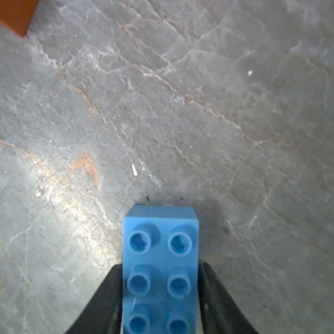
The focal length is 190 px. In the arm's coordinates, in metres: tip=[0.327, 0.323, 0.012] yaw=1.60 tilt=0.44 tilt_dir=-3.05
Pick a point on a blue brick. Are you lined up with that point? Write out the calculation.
Blue brick: pixel (160, 260)
Where the gripper would land: (161, 273)
Error right in the picture ≈ 0.000 m
Error up in the picture ≈ 0.014 m
Picture right, in the arm's axes = (cos(yaw), sin(yaw)) = (cos(1.60), sin(1.60)) = (-0.029, 1.000)
Picture up, in the arm's axes = (-sin(yaw), cos(yaw)) = (-1.000, -0.029)
Move = error right × picture right + error up × picture up = 0.000 × (-0.029, 1.000) + 0.014 × (-1.000, -0.029) = (-0.014, 0.000) m
Target = tip + move = (0.327, 0.323) + (-0.014, 0.000) = (0.313, 0.323) m
Distance to move = √((-0.014)² + 0.000²) = 0.014 m
Lined up (within 0.02 m)? 0.014 < 0.02, so yes
